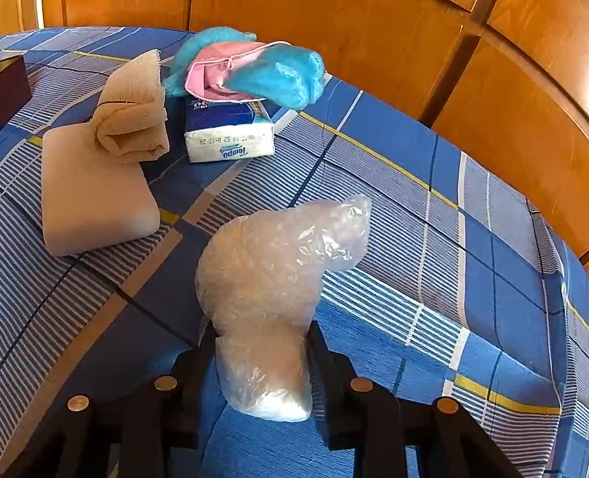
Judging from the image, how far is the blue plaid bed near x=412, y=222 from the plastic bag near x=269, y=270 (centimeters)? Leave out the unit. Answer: 14.4
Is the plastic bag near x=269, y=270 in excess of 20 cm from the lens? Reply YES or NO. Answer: NO
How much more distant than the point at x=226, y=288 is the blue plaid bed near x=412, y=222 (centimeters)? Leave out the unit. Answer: 10.4
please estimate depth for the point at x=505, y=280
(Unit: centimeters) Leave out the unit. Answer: 20.3
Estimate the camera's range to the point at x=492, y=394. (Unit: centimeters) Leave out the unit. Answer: 13.7
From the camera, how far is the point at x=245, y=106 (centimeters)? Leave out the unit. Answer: 16.9
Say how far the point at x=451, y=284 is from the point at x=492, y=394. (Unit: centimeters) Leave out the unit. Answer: 8.2
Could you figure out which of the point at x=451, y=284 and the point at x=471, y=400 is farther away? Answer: point at x=451, y=284
